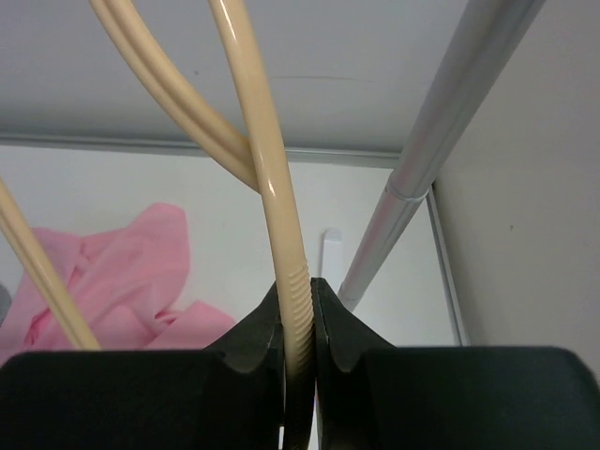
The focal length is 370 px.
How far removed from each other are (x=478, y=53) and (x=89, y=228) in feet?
2.123

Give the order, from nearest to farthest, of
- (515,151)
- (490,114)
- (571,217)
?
(571,217)
(515,151)
(490,114)

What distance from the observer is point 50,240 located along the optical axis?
56.6 centimetres

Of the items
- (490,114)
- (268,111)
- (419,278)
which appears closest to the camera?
(268,111)

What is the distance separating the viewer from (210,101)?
681 millimetres

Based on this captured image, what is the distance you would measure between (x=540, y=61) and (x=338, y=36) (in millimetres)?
285

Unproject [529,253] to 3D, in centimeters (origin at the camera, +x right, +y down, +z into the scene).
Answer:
(30.5, 3.3, 50.2)

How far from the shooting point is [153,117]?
27.63 inches

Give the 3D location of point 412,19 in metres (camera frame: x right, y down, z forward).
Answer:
(0.159, -0.317, 0.551)

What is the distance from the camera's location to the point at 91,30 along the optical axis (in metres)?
0.551

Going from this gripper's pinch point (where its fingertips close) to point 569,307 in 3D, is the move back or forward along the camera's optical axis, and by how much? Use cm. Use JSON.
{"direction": "forward", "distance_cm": 28.8}

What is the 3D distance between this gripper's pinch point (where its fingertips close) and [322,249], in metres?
0.497

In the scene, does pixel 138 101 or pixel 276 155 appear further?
pixel 138 101

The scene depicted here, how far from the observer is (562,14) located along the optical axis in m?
0.448

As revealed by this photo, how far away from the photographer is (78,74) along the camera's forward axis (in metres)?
0.616

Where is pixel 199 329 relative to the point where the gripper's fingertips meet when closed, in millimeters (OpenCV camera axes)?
(-160, 130, 408)

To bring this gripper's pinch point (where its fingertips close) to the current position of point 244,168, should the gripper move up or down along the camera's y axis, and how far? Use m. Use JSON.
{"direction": "up", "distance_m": 0.038}

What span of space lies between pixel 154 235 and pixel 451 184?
54.3 centimetres

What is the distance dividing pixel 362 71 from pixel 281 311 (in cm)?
61.6

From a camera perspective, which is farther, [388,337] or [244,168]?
[388,337]

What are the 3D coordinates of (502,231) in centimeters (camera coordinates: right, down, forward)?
(29.7, 0.2, 55.5)

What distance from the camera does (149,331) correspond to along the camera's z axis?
529mm

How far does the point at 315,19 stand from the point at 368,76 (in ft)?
0.461

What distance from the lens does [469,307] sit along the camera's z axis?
2.073ft

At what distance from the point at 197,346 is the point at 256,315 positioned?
19.27 inches

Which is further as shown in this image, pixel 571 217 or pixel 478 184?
pixel 478 184

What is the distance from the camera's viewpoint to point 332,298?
114 mm
